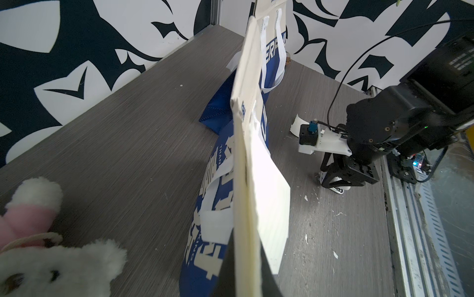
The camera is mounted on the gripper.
Is the plush toy at pixel (51,262) on the gripper's right or left side?
Left
Quick check: fingertips to the plush toy at pixel (51,262), along the approach axis, how far?
About 4.1 centimetres
